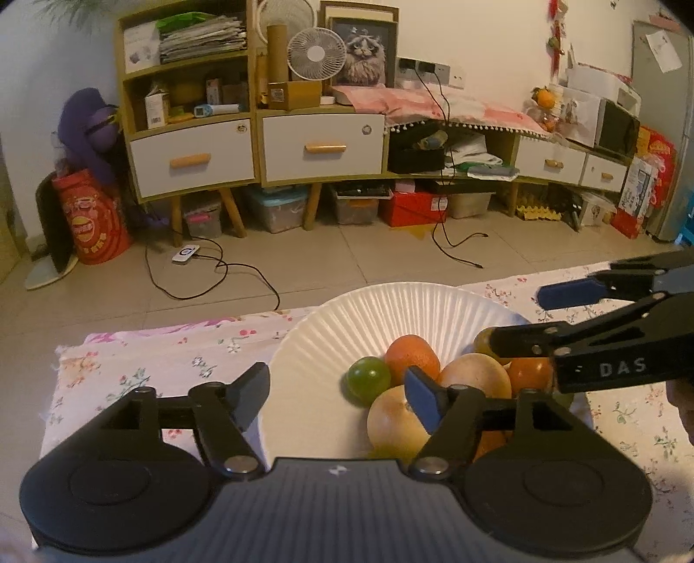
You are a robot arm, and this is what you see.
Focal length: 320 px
3D distance between the point at (361,153) and the floral cloth located at (152,368) = 87 cm.
range to the floral cloth located at (152,368) = 22 cm.
the white ribbed paper plate located at (347,321) depth value = 23 cm.
the point at (78,328) depth (from camera) = 69 cm.
the point at (64,252) depth (from camera) = 85 cm.
